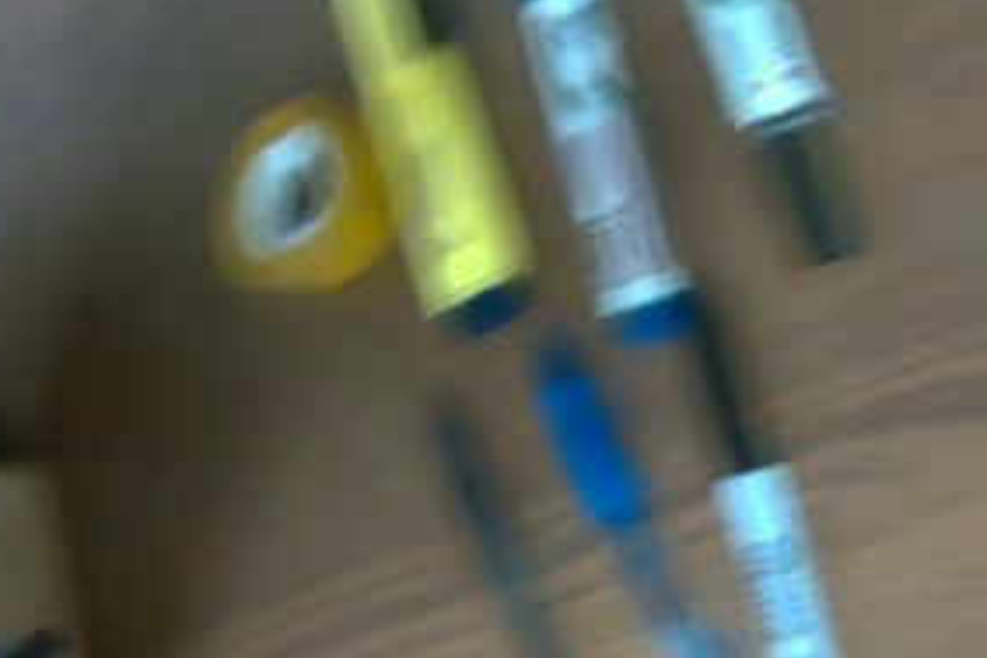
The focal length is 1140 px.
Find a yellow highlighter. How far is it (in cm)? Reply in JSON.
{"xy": [456, 211], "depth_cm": 32.6}
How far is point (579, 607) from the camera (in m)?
0.31
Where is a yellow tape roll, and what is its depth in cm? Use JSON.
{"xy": [299, 222], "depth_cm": 35.3}
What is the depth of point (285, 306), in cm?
37.0
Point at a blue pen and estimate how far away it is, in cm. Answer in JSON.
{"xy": [579, 425], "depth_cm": 30.8}
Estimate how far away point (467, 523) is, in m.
0.33
